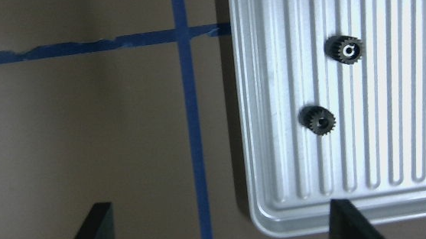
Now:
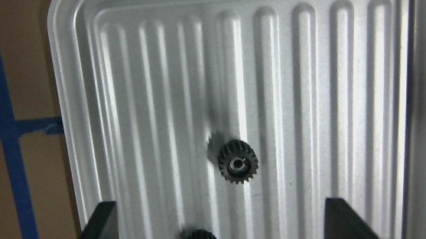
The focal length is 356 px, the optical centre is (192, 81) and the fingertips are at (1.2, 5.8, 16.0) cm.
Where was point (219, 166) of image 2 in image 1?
[333, 55]
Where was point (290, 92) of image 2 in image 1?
out of view
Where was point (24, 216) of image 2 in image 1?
[189, 100]
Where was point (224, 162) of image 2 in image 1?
[338, 50]
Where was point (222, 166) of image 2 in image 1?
[337, 54]
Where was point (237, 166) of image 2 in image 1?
[348, 52]
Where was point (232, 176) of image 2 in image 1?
[345, 59]
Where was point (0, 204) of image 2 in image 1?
[173, 91]
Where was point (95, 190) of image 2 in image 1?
[253, 73]
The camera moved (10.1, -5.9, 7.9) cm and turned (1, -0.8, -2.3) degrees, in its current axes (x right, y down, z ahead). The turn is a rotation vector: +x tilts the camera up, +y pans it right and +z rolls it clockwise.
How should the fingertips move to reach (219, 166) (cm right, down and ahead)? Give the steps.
Match in image 1: (333, 55)
Lens distortion: small
Without the rotation = (333, 55) rotated by (-1, 0.8, 2.3) degrees = (339, 67)
Disparity in x = 339 − 219 = 120 px
Pixels from centre = 339 − 192 = 147 px
Depth = (focal length × move right − pixels from centre × move ahead) ÷ disparity = (356 × 10.1 − 147 × 7.9) ÷ 120 = (3595.6 − 1161.3) ÷ 120 = 2434.3 ÷ 120 = 20.3 cm
Right of the camera = (x − centre x) × depth ÷ focal length = (219 − 192) × 20.3 ÷ 356 = 1.5 cm
Down from the camera = (y − centre y) × depth ÷ focal length = (166 − 81) × 20.3 ÷ 356 = 4.8 cm
From the fingertips = (right, down, depth) − fingertips = (1.5, 4.8, 20.3) − (1.2, 5.8, 16.0) = (0.3, -1.0, 4.3) cm
Between the fingers? no
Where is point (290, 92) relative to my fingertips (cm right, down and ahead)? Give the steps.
Match in image 1: out of view, so can't triangulate
Depth by eye ≈ 19.8 cm
Right of the camera = (x − centre x) × depth ÷ focal length = (290 − 192) × 19.8 ÷ 356 = 5.5 cm
Down from the camera = (y − centre y) × depth ÷ focal length = (92 − 81) × 19.8 ÷ 356 = 0.6 cm
From the fingertips = (right, down, depth) − fingertips = (5.5, 0.6, 19.8) − (1.2, 5.8, 16.0) = (4.3, -5.2, 3.8) cm
Between the fingers? no
